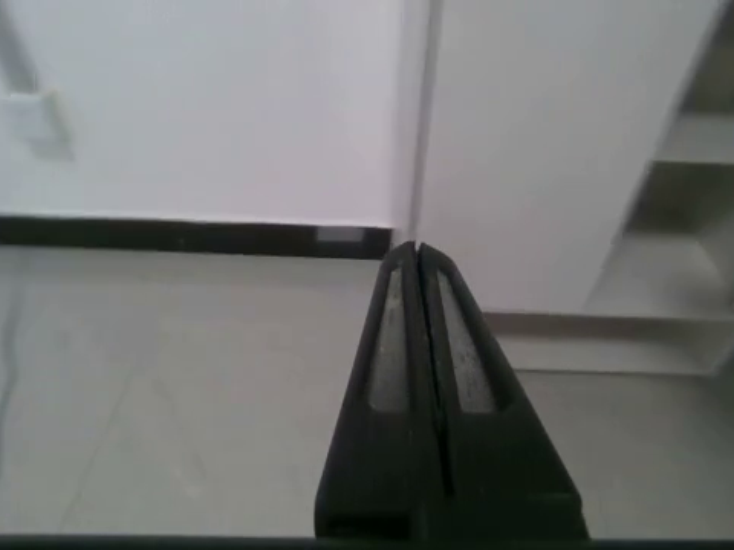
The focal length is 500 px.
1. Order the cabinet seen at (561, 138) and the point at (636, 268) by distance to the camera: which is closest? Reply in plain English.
The cabinet seen at (561, 138) is closest.
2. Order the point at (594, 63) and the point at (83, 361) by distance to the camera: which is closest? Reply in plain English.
The point at (594, 63) is closest.
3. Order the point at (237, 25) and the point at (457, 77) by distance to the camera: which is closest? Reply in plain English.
The point at (457, 77) is closest.
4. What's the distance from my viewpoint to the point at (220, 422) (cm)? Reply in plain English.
About 58.9 centimetres from the camera.
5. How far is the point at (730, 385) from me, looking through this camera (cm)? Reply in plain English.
66.3 centimetres or so.
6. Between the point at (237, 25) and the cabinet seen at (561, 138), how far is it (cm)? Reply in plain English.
39.1 centimetres or so.
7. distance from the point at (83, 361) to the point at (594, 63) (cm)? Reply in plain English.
approx 66.0 centimetres
